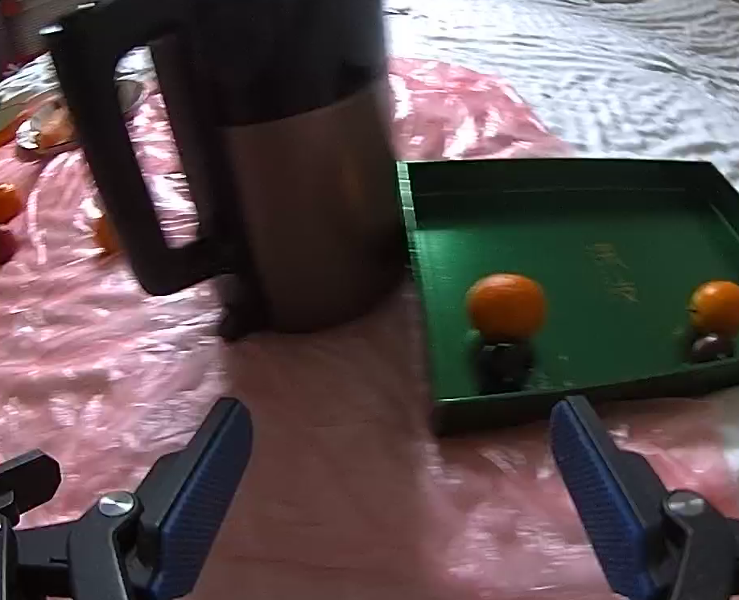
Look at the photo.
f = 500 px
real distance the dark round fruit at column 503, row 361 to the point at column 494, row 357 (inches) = 0.2
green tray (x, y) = column 575, row 215
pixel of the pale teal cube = no pale teal cube in this image
